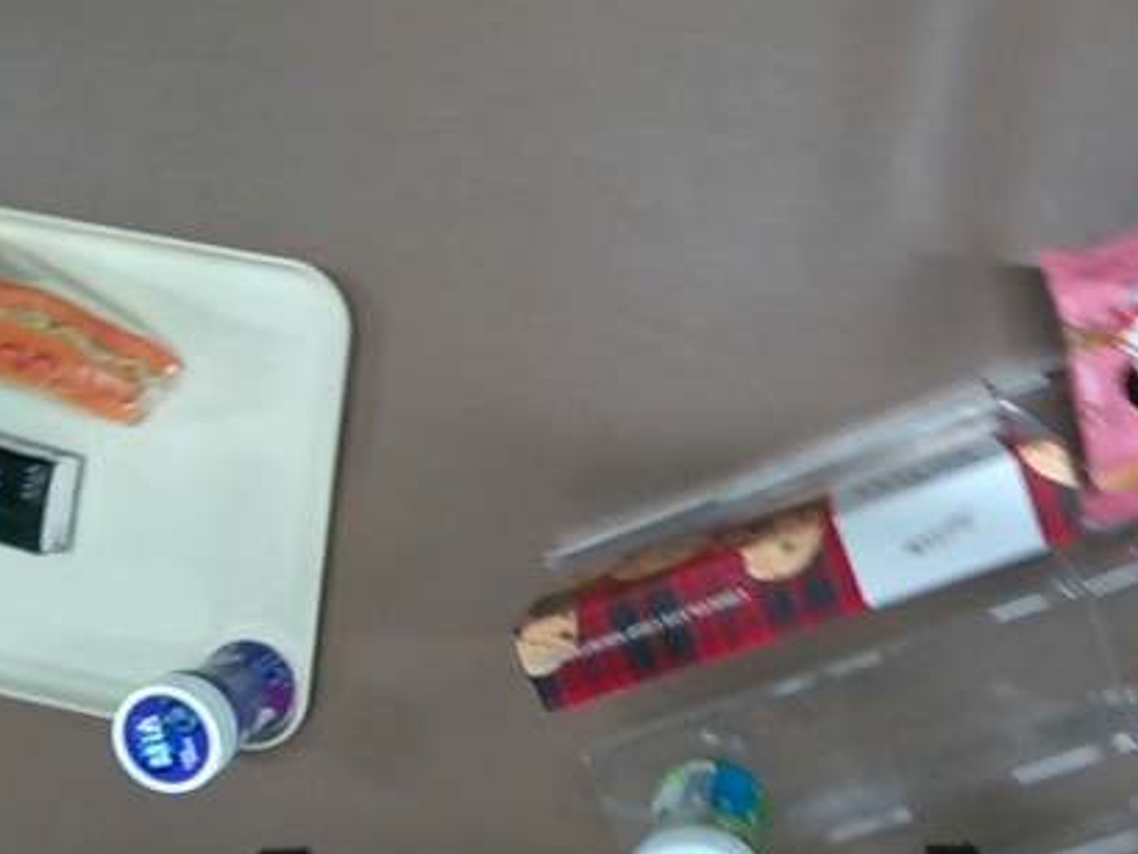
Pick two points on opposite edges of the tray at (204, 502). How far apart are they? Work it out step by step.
Actual span ≈ 27.1 cm
Opposite edges: (4, 695), (90, 227)
Span in pixels = √((90 - 4)² + (695 - 227)²) = 476 px
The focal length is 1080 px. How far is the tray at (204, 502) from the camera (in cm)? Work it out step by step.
Depth = focal length · actual span / span in pixels = 1080 · 27.1 / 476 = 61.5 cm
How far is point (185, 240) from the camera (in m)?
0.556
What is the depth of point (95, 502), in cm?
58.3
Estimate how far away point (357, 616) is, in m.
0.579
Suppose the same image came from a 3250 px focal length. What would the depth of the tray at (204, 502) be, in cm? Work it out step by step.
Depth = focal length · actual span / span in pixels = 3250 · 27.1 / 476 = 185.0 cm
